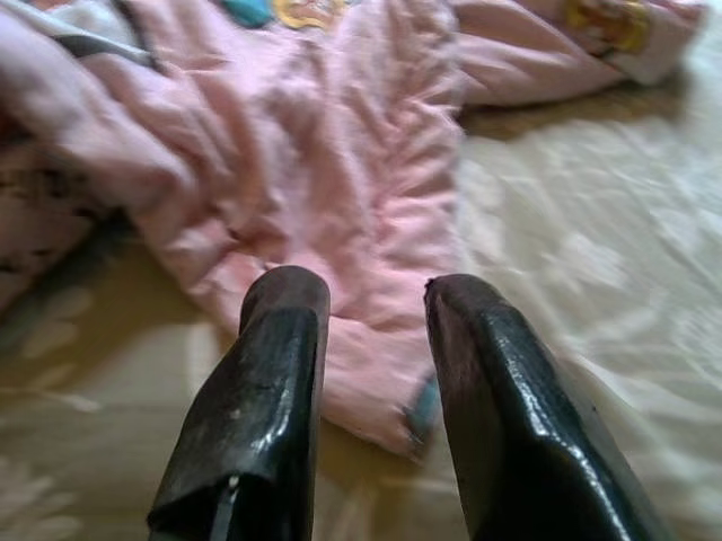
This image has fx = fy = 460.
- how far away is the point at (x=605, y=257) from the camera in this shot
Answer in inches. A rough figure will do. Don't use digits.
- twelve inches
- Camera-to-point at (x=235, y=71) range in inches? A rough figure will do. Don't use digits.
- ten inches
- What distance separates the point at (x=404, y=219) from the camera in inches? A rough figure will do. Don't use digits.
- ten inches
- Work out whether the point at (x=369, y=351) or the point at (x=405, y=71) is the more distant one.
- the point at (x=405, y=71)
